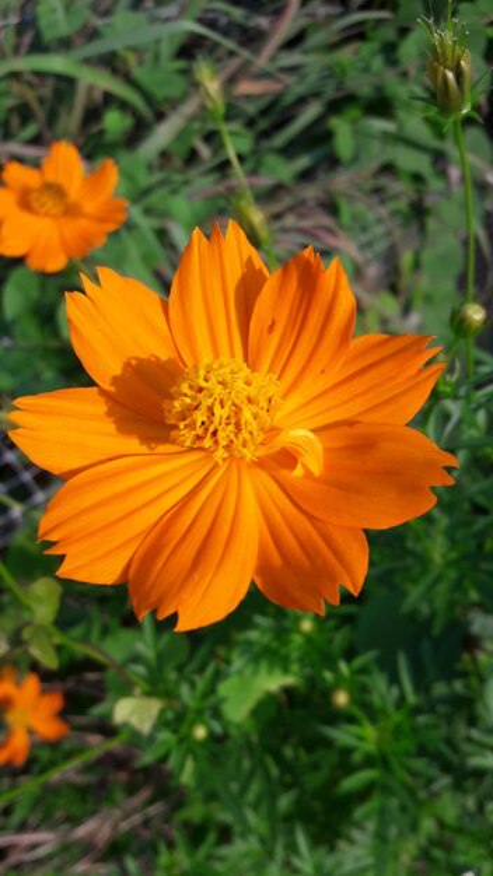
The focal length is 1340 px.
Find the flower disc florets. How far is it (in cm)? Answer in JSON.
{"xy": [223, 407], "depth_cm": 18.4}
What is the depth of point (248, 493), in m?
0.18
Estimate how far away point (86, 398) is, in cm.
18.8
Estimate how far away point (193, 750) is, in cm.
23.2
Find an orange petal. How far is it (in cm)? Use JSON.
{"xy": [371, 476], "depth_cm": 17.5}
